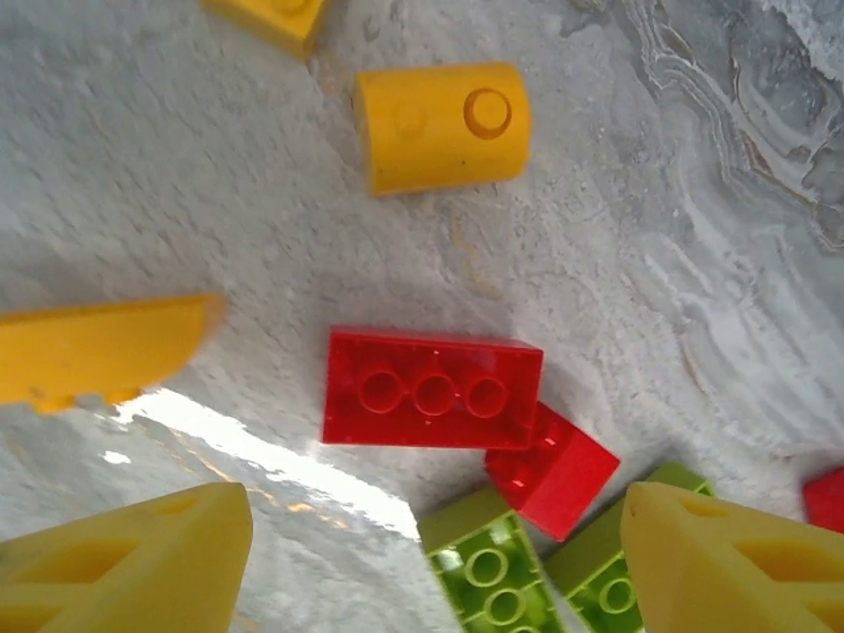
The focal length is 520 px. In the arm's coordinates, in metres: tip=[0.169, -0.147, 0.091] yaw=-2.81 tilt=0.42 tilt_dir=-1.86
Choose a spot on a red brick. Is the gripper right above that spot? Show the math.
Red brick: pixel (434, 388)
Where the gripper would land: (384, 416)
Error right in the image ≈ 0.015 m
Error up in the image ≈ 0.007 m
Image right, in the arm's axes = (cos(yaw), sin(yaw)) = (cos(-2.81), sin(-2.81)) = (-0.946, -0.326)
Image up, in the arm's axes = (-sin(yaw), cos(yaw)) = (0.326, -0.946)
Move = error right × image right + error up × image up = 0.015 × (-0.946, -0.326) + 0.007 × (0.326, -0.946) = (-0.012, -0.012) m
New position = tip + move = (0.169, -0.147) + (-0.012, -0.012) = (0.157, -0.159) m
Length of the move = √((-0.012)² + (-0.012)²) = 0.017 m
Lined up (within 0.02 m)? 0.017 < 0.02, so yes
